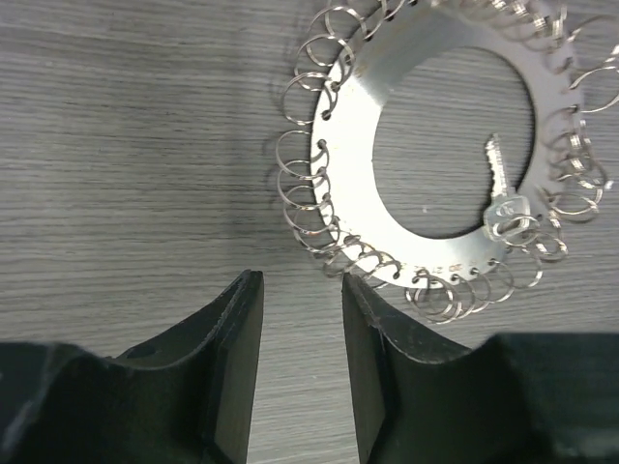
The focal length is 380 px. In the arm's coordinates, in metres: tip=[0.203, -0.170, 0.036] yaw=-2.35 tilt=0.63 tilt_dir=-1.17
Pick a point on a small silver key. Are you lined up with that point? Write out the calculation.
Small silver key: pixel (506, 217)
Spot straight below the gripper: (288, 259)
Error right in the image: about 0.113 m
Error up in the image: about 0.013 m
Image right, in the arm's axes = (cos(yaw), sin(yaw)) = (cos(-2.35), sin(-2.35)) = (-0.703, -0.711)
Image up, in the arm's axes = (-sin(yaw), cos(yaw)) = (0.711, -0.703)
Move = error right * image right + error up * image up = 0.113 * (-0.703, -0.711) + 0.013 * (0.711, -0.703) = (-0.070, -0.089) m
New position = tip + move = (0.203, -0.170) + (-0.070, -0.089) = (0.133, -0.259) m
Distance to move = sqrt((-0.070)^2 + (-0.089)^2) = 0.113 m
Lined up (within 0.02 m)? 0.113 >= 0.02, so no
